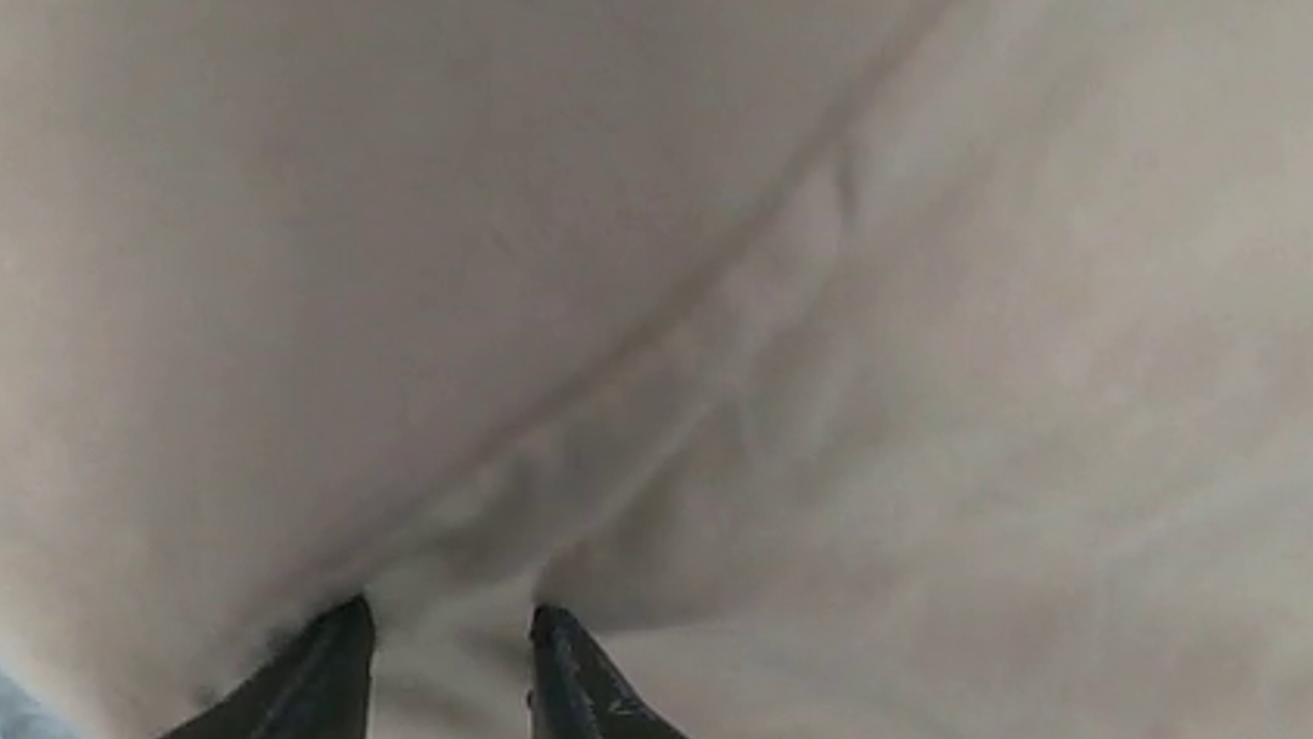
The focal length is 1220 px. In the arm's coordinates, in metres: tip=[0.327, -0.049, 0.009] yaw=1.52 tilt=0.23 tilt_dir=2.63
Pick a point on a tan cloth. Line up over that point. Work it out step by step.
Tan cloth: pixel (852, 212)
Spot straight below the gripper: (440, 589)
Offset right in the image ≈ 0.045 m
Offset up in the image ≈ 0.049 m
Image right, in the arm's axes = (cos(yaw), sin(yaw)) = (cos(1.52), sin(1.52)) = (0.051, 0.999)
Image up, in the arm's axes = (-sin(yaw), cos(yaw)) = (-0.999, 0.051)
Move = offset right × image right + offset up × image up = 0.045 × (0.051, 0.999) + 0.049 × (-0.999, 0.051) = (-0.047, 0.047) m
New position = tip + move = (0.327, -0.049) + (-0.047, 0.047) = (0.280, -0.002) m
Distance to move = √((-0.047)² + 0.047²) = 0.066 m
Lined up already (within 0.02 m)? 0.066 ≥ 0.02, so no
